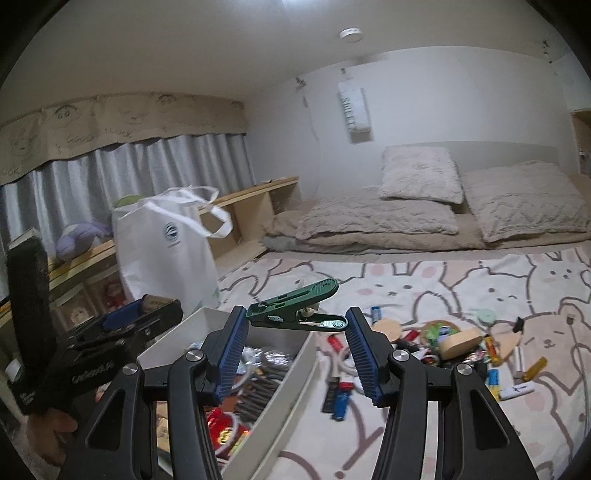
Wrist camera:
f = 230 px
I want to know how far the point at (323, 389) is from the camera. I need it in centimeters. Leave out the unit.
35.2
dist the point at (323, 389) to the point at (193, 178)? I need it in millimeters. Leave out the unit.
1112
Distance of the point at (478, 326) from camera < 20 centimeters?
No
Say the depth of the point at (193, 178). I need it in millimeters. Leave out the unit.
1052
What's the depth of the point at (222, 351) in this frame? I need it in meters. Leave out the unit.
0.079
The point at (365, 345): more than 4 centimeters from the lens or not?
Yes
